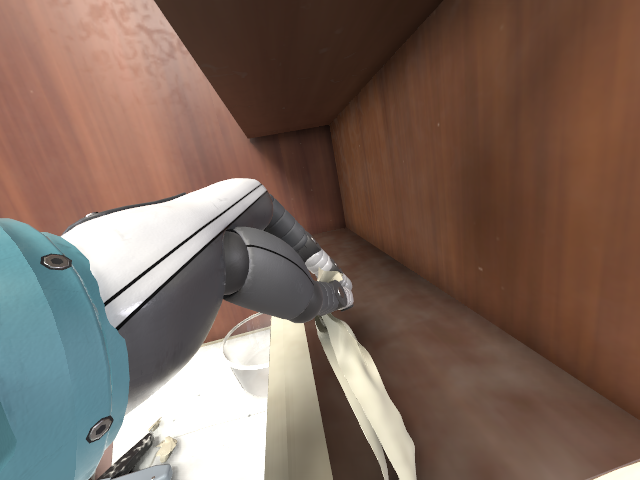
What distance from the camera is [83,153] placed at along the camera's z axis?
1.881ft

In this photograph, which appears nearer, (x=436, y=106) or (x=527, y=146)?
(x=527, y=146)

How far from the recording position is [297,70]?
0.28 m

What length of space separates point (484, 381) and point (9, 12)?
0.97m

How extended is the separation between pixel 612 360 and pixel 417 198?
0.687ft

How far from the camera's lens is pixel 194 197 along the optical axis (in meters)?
0.09

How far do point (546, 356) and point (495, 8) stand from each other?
24.2 centimetres

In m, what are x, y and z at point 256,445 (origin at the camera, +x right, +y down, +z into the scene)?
(-0.105, 0.339, 0.415)

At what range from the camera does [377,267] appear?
0.40 m

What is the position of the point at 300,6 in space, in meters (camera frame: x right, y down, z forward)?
(-0.014, -0.164, 0.177)

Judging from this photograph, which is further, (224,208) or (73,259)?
(224,208)

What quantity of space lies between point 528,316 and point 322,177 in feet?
1.82

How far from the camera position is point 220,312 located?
711mm

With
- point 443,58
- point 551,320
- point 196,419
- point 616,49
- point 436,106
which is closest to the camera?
point 616,49

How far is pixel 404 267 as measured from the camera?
1.252 feet

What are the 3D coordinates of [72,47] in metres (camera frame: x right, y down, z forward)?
(-0.519, -0.404, 0.529)

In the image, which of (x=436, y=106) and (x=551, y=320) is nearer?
(x=551, y=320)

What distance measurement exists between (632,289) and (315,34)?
0.896 feet

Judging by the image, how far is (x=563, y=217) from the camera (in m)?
0.15

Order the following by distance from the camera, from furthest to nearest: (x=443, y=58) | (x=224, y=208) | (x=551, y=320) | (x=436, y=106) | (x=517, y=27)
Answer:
(x=436, y=106)
(x=443, y=58)
(x=551, y=320)
(x=517, y=27)
(x=224, y=208)

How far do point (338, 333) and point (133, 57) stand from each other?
73.4cm

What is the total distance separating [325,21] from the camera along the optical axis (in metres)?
0.20

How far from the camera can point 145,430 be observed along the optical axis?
483mm
